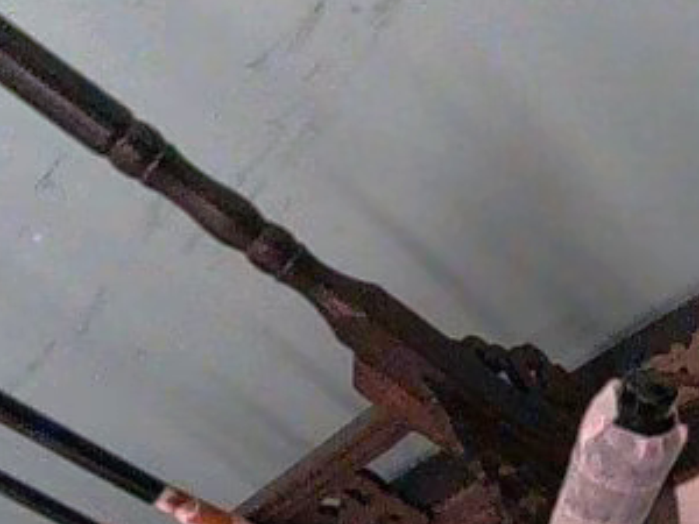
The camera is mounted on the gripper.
Which sits in front relative to the camera, the spot at (455, 22) or the spot at (99, 252)? Answer in JSON.

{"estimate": "spot at (455, 22)"}

how far between the spot at (320, 178) and the spot at (280, 10)
(in centimeters) Answer in JSON.

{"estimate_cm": 6.9}

Give me the range from the camera to the spot at (455, 138). (in centimeters) Answer in JSON.

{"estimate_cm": 34.4}

If you stretched a string from the spot at (697, 168) straight to the spot at (455, 22), how long would it be (centimeters)? Answer in JSON.

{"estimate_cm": 10.3}

